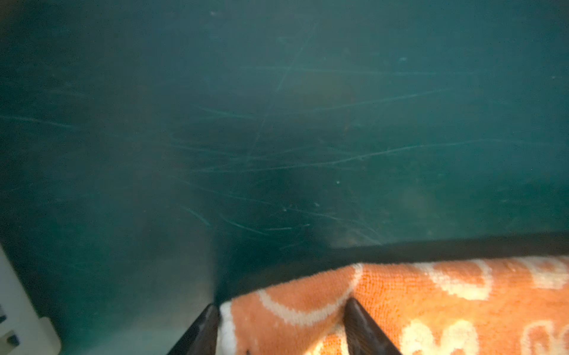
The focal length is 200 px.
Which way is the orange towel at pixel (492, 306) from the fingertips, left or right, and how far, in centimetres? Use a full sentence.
For the fingers to line up with the orange towel at pixel (492, 306), the hand should shift 10 centimetres to the right.

